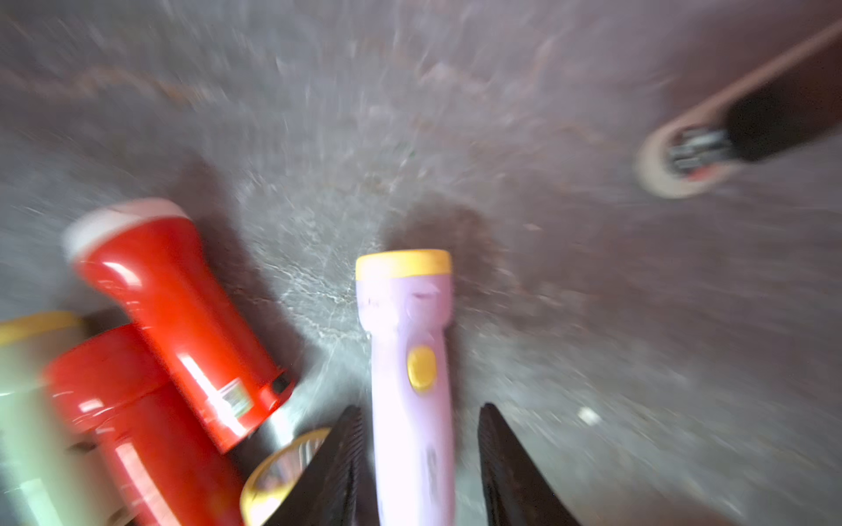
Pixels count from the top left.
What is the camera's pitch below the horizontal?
86°
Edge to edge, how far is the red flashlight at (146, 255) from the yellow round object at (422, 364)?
7 cm
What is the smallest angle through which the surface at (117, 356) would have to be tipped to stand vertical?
51°
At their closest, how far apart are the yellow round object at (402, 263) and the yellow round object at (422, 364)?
3 cm
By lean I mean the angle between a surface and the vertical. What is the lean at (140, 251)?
55°
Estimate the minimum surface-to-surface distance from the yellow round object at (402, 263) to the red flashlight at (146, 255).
6 cm
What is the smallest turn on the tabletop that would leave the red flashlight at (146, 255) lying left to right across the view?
56°
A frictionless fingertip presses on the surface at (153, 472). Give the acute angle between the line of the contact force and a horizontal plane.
78°
